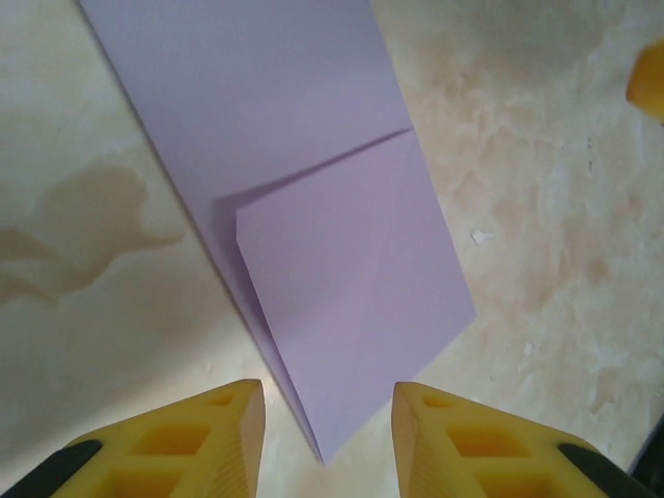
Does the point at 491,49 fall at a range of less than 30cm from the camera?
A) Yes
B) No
A
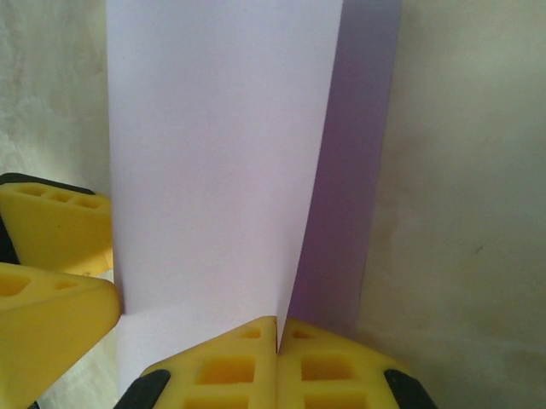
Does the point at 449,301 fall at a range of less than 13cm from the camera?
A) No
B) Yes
B
